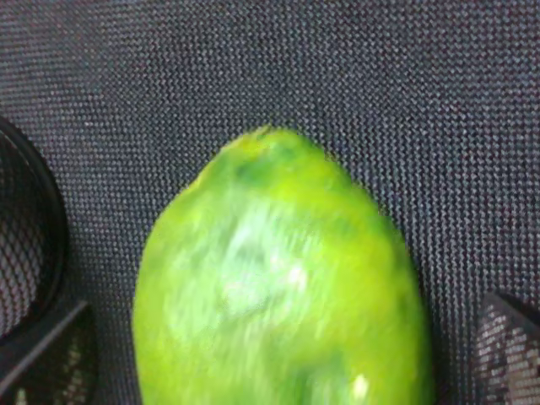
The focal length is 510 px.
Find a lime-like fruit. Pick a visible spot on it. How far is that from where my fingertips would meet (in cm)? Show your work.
Where the fingertips would meet: at (282, 331), depth ≈ 12.0 cm
Lime-like fruit: at (278, 279), depth ≈ 9.0 cm
Forward = object depth − fingertip depth = 9.0 − 12.0 = -3.0 cm
Right of the fingertips ≈ -0.1 cm
Down from the fingertips ≈ -1.6 cm
Total distance = √(forward² + right² + down²) = √((-3.0)² + (-0.1)² + (-1.6)²) = 3.4 cm
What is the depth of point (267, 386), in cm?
9.1
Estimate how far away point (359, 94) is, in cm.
13.3
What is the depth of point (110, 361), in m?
0.163
